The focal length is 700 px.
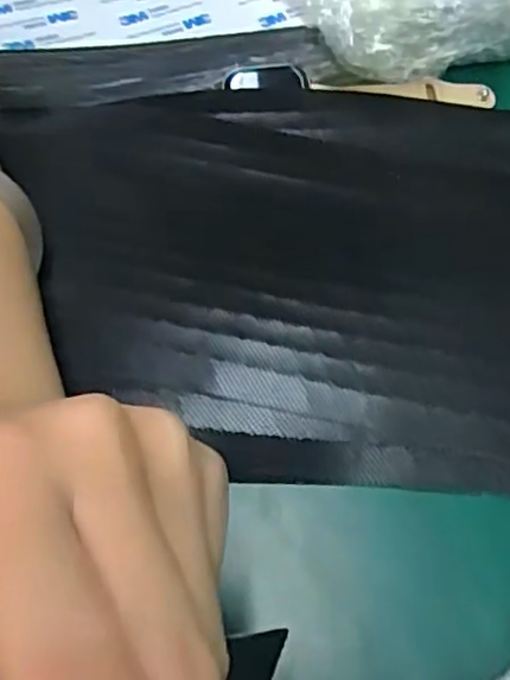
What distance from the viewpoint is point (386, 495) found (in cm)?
23.8

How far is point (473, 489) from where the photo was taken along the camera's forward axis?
23.4 centimetres

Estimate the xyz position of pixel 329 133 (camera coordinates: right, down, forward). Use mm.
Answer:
(32, -90, 295)

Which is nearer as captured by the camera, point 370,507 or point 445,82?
point 370,507

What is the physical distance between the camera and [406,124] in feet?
0.974

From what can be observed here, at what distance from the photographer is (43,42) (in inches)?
11.45

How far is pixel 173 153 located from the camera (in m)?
0.297

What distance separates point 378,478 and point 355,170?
0.129 meters

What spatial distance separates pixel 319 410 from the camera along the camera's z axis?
0.790 feet

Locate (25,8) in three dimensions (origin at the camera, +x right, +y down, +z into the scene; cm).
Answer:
(-10.2, -14.7, 30.1)

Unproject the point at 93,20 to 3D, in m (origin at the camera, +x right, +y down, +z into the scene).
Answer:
(-0.072, -0.142, 0.300)

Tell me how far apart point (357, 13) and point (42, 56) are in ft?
0.449

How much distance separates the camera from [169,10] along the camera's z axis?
0.302m

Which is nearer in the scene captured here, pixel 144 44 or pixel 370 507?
pixel 370 507

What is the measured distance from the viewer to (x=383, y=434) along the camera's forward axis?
237mm

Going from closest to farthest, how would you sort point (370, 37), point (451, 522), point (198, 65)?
point (451, 522), point (370, 37), point (198, 65)

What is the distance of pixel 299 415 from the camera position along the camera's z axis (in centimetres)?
24.1

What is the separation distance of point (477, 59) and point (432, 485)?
0.703 feet

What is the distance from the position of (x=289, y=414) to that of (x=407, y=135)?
0.449 ft

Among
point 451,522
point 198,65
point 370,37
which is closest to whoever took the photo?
point 451,522

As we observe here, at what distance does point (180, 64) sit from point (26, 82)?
6.8 cm

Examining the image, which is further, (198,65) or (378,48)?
(198,65)

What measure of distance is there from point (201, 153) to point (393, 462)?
152mm
